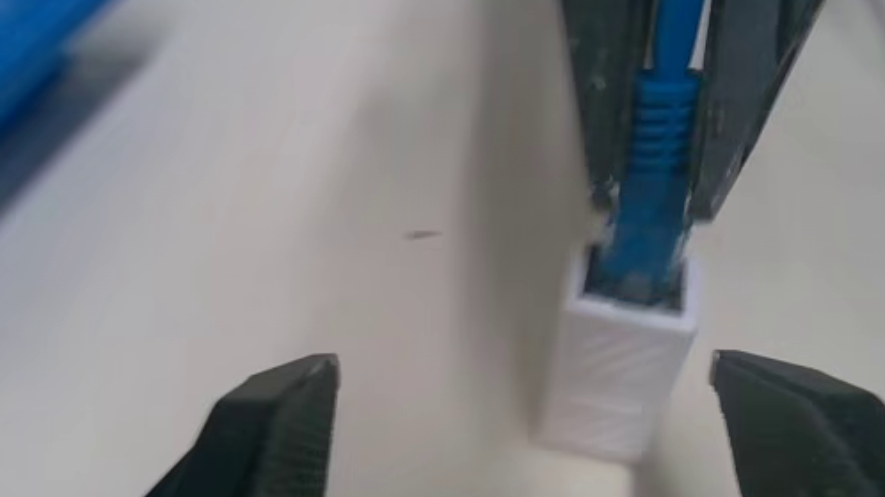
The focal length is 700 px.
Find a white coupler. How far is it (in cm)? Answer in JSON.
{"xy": [622, 361], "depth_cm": 10.9}
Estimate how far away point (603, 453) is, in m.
0.127
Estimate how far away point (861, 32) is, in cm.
22.2
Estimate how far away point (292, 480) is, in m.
0.077
